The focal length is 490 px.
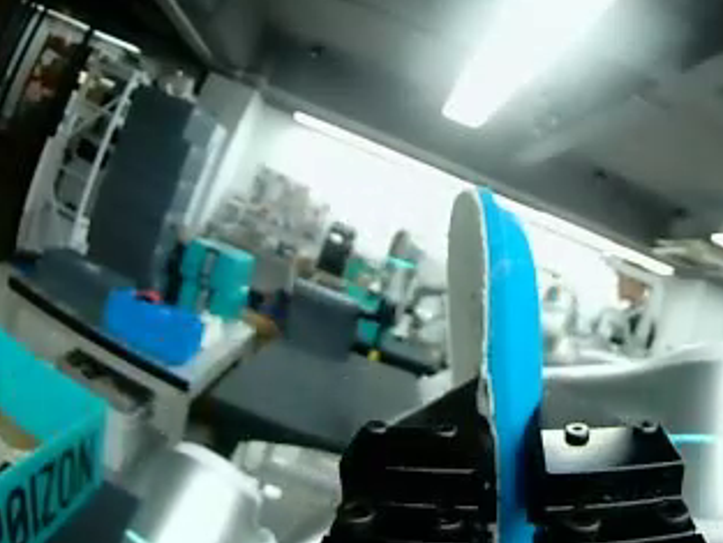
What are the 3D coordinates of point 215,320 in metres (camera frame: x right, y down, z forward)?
(-0.639, 0.217, 2.055)

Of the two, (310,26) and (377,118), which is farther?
(377,118)

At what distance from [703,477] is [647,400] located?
8.5 centimetres

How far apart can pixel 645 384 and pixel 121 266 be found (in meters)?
1.88

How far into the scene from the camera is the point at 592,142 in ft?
13.44

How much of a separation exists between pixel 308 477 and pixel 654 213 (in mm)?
4877

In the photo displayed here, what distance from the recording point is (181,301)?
2.01m

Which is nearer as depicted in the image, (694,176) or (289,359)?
(289,359)

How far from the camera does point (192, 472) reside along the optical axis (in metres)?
0.40

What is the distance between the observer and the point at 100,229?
1800 millimetres

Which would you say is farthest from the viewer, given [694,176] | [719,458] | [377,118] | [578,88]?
[377,118]

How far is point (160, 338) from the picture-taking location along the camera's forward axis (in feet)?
4.96

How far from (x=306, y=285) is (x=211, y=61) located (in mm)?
3913

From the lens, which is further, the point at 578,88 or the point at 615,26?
the point at 578,88

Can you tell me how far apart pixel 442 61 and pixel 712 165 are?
2564 mm

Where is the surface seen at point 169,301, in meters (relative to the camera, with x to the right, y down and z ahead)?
(-0.846, 0.147, 2.018)

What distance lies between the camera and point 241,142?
555.5cm

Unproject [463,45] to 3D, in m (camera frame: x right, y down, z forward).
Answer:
(0.737, -1.782, 3.507)

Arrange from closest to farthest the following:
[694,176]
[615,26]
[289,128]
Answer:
[615,26]
[694,176]
[289,128]

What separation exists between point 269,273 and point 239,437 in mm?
3845

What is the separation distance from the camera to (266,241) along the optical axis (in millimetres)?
5412

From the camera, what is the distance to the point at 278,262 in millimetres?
5129

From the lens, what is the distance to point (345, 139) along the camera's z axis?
549.6 centimetres
